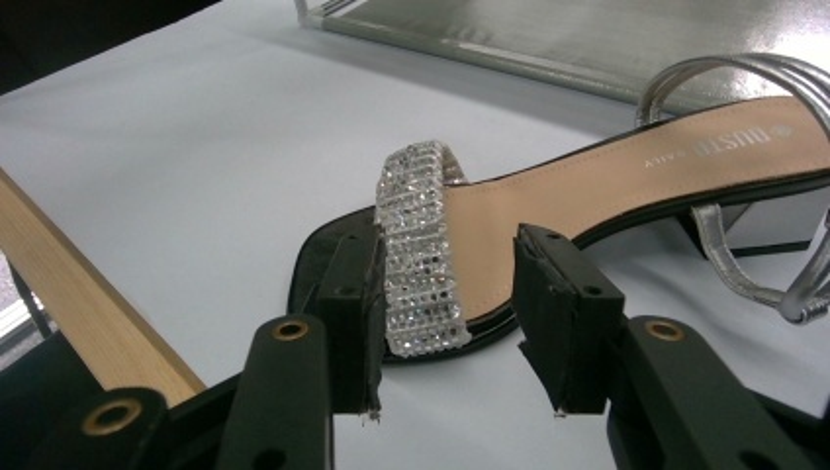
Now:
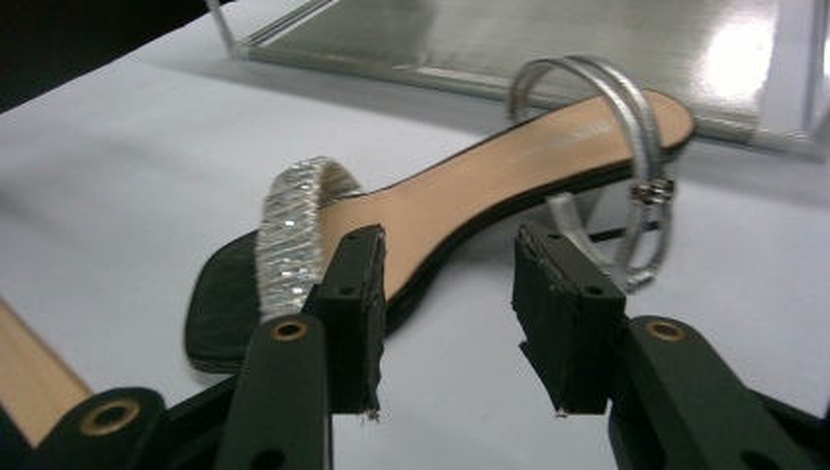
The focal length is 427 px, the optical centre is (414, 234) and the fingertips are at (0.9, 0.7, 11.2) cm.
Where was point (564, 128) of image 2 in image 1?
[711, 133]
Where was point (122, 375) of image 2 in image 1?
[215, 349]
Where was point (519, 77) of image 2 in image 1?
[666, 74]
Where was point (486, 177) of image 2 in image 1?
[617, 179]
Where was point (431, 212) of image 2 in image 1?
[551, 211]
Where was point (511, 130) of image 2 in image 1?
[644, 130]
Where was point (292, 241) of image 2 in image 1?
[419, 231]
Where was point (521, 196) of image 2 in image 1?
[662, 204]
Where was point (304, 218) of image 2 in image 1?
[431, 206]
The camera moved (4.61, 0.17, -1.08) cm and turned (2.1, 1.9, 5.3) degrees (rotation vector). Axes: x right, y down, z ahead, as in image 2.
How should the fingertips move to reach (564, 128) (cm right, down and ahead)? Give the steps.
In image 1: (711, 133)
Lens distortion: small
With the camera's turn undone = (711, 133) rotated by (-2.1, -1.9, -5.3) degrees = (678, 126)
Shift in x = 678 - 564 = 114 px
Pixels from centre = 678 - 414 = 264 px
Depth = (focal length * move right - pixels from centre * move ahead) / shift = (427 * 4.61 - 264 * (-1.08)) / 114 = (1968.47 - (-285.12)) / 114 = 2253.59 / 114 = 19.8 cm
Right of the camera = (x - centre x) * depth / focal length = (564 - 414) * 19.8 / 427 = 7.0 cm
Down from the camera = (y - centre y) * depth / focal length = (128 - 234) * 19.8 / 427 = -4.9 cm
Offset = (right, down, depth) - fingertips = (7.0, -4.9, 19.8) - (0.9, 0.7, 11.2) = (6.1, -5.6, 8.6) cm
Between the fingers? no
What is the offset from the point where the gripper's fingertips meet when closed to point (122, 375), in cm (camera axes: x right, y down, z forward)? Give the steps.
In image 1: (215, 349)
Lens distortion: small
With the camera's turn undone = (215, 349) rotated by (-2.1, -1.9, -5.3) degrees = (208, 387)
Shift in x = 208 - 122 = 86 px
Pixels from centre = 208 - 414 = -206 px
Depth = (focal length * move right - pixels from centre * move ahead) / shift = (427 * 4.61 - (-206) * (-1.08)) / 86 = (1968.47 - 222.48) / 86 = 1745.99 / 86 = 20.3 cm
Right of the camera: about -14.0 cm
Down from the camera: about 6.8 cm
Offset = (right, down, depth) - fingertips = (-14.0, 6.8, 20.3) - (0.9, 0.7, 11.2) = (-14.9, 6.1, 9.1) cm
Between the fingers? no
